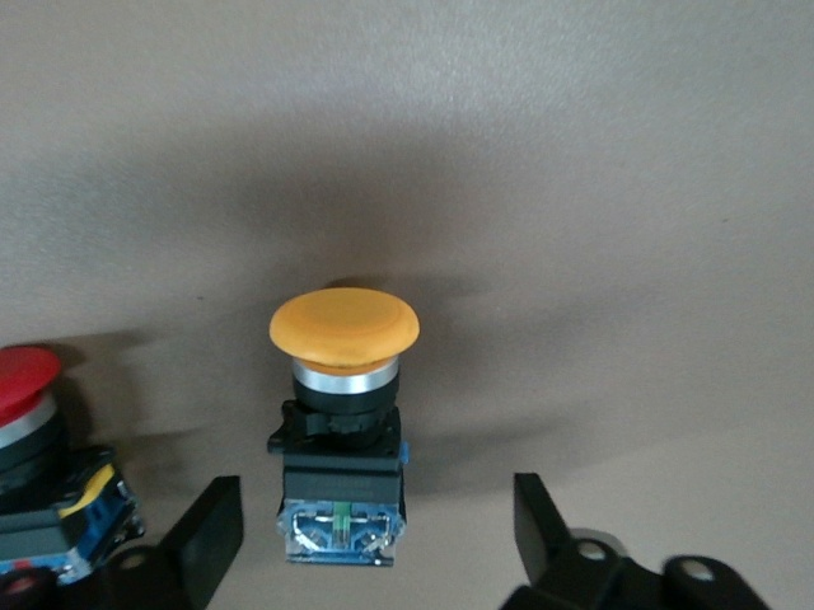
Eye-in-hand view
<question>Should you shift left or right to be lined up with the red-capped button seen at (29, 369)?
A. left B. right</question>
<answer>A</answer>
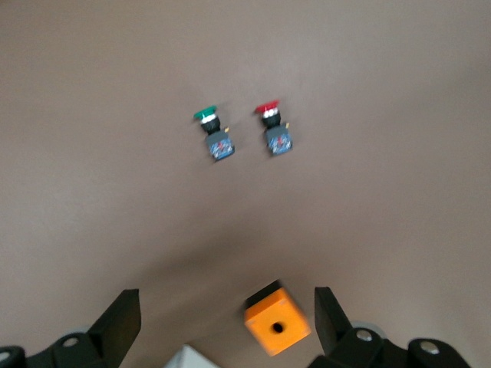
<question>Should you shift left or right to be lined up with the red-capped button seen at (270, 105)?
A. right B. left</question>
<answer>A</answer>
